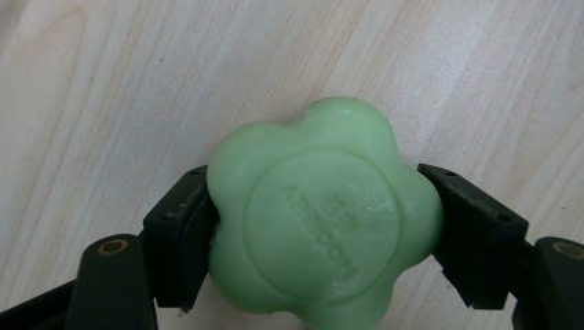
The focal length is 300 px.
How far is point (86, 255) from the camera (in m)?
0.062
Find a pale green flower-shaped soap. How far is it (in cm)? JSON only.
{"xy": [331, 211], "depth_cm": 6.8}
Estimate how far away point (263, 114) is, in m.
0.106
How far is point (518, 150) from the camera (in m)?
0.108
